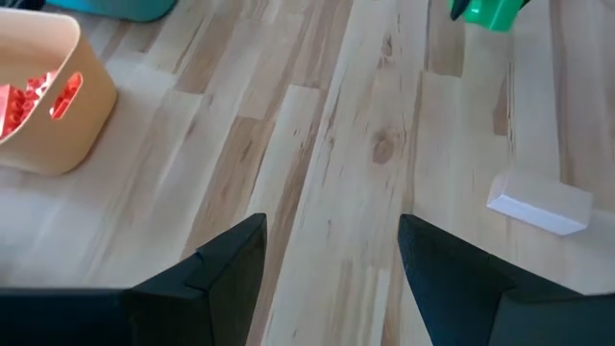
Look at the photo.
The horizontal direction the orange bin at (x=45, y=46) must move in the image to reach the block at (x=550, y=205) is right.
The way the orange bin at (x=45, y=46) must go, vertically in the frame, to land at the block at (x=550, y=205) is down.
